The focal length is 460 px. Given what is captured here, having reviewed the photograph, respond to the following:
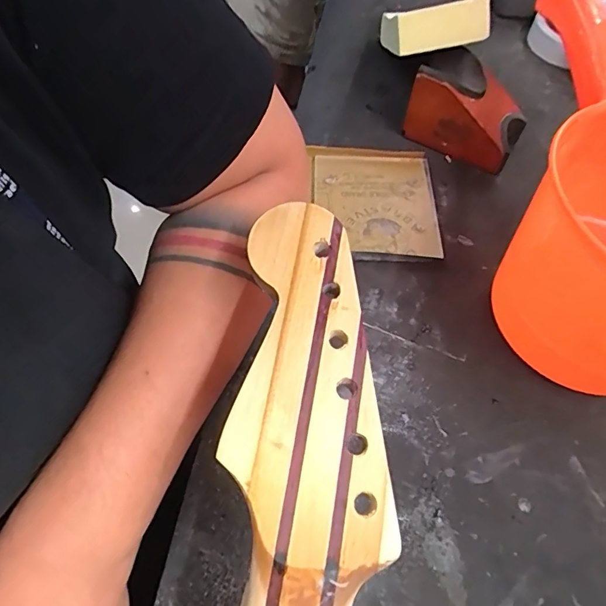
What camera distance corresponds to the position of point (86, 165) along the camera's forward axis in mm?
233

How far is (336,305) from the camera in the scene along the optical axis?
224 millimetres

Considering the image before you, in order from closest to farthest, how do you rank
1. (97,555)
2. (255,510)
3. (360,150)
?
(255,510)
(97,555)
(360,150)

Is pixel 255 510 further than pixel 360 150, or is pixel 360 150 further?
pixel 360 150

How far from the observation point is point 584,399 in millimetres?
307

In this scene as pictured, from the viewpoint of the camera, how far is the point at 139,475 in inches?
9.38

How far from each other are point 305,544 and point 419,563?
107 mm

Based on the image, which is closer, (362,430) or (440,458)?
(362,430)

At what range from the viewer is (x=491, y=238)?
15.04 inches

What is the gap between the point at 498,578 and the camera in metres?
0.254

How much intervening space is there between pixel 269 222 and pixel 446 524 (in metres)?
0.200

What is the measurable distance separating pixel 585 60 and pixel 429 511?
0.301 metres

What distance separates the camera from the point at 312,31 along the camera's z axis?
107.5cm

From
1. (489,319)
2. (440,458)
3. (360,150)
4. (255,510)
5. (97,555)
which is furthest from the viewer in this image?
(360,150)

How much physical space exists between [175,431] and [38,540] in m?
0.079

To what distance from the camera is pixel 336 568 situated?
7.15 inches

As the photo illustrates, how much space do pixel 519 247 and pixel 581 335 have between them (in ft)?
0.213

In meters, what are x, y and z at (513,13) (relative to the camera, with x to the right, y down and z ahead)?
(0.255, -0.350, 0.558)

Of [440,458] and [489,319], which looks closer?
[440,458]

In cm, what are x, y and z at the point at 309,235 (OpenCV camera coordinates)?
(0.3, -3.5, 23.7)

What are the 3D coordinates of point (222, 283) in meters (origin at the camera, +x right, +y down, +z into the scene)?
(-0.048, -0.012, 0.276)

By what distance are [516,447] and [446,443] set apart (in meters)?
0.044

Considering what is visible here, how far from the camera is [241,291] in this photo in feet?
0.925
